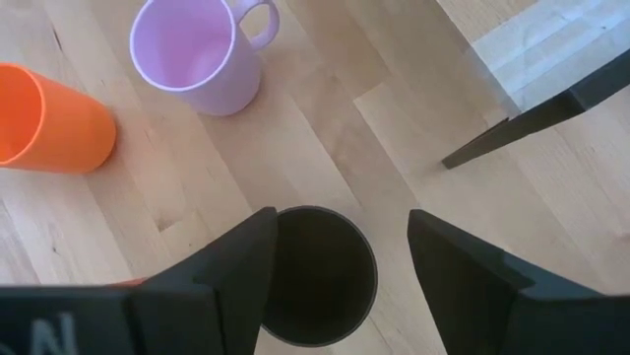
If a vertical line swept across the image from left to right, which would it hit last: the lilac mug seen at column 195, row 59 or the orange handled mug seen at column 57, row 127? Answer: the lilac mug
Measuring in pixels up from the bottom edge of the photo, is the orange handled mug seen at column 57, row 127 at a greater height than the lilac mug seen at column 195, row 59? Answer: no
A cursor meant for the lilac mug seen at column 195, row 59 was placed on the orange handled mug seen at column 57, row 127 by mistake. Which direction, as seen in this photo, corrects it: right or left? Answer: right
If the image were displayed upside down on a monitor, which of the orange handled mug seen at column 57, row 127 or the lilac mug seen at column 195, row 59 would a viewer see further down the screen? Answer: the lilac mug
